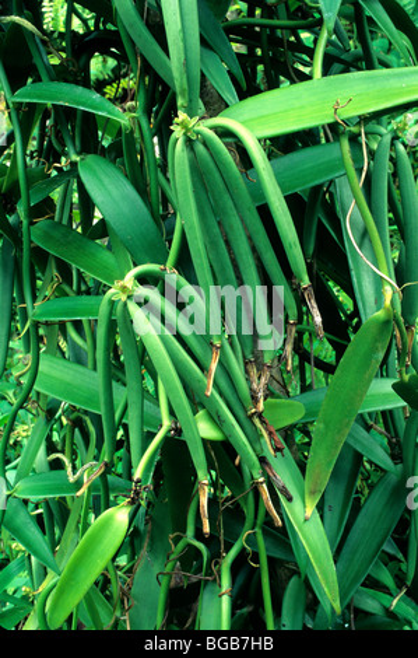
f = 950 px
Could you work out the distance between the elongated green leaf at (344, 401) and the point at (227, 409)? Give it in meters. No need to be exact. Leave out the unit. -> 0.09
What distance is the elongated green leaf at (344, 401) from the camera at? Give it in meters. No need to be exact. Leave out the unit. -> 0.73
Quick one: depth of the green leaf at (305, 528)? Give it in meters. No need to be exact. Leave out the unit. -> 0.78
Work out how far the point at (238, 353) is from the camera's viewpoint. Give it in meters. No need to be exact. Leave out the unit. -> 0.77
